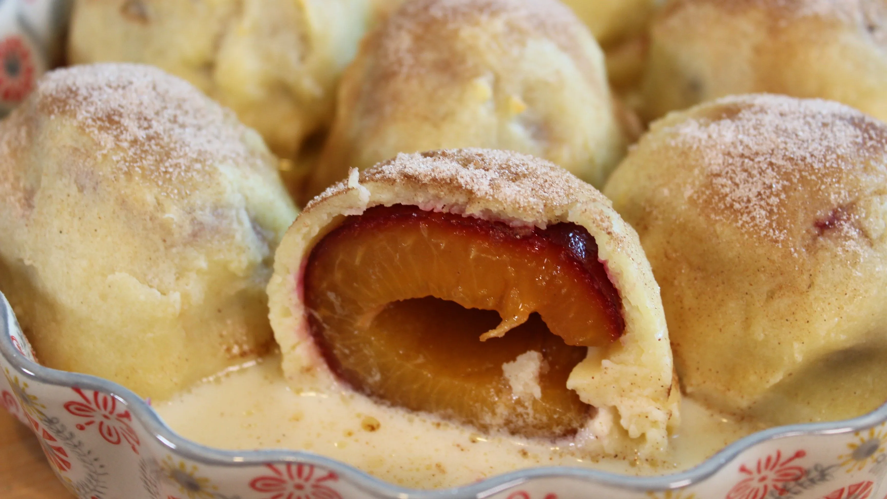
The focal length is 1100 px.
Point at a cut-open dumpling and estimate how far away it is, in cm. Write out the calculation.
Position in the image: (478, 298)
Edge pixels: (283, 241), (670, 355)
Apparent size = sqrt((670 - 283)^2 + (355 - 241)^2) = 403 px
True size ≈ 6.4 cm
Depth = focal length * true size / apparent size = 1100 * 6.4 / 403 = 17.5 cm
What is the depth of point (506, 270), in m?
0.170
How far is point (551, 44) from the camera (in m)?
0.224
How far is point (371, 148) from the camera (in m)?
0.219
